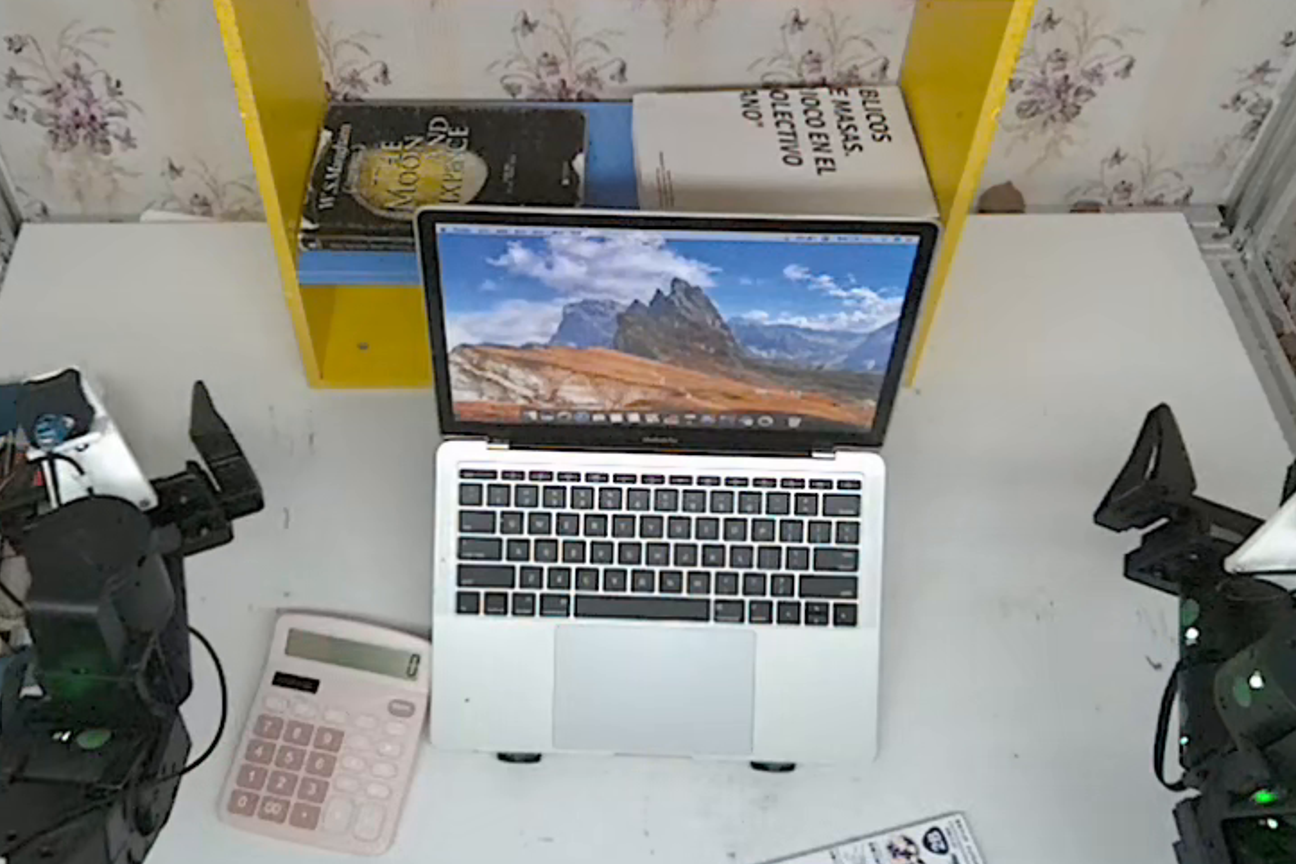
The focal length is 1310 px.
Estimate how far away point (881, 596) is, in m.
0.89
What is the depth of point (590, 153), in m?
1.07
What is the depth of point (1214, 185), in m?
1.27
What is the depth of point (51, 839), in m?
0.56
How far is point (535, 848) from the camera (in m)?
0.86
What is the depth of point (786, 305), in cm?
79.0
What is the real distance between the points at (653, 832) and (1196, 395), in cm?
60.2
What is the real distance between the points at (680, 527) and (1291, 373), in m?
0.63
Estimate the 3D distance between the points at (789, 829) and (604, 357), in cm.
34.0
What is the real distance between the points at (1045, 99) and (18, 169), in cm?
95.3
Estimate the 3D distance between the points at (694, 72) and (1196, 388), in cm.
50.7
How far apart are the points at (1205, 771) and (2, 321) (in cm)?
99.1
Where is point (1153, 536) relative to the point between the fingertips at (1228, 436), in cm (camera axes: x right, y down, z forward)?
-6.5, 5.4, -4.5
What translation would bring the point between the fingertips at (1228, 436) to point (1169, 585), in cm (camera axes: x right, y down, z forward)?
-5.0, 8.3, -3.3
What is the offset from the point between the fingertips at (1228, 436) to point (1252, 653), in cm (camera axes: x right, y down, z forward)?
-6.5, 9.4, -15.4
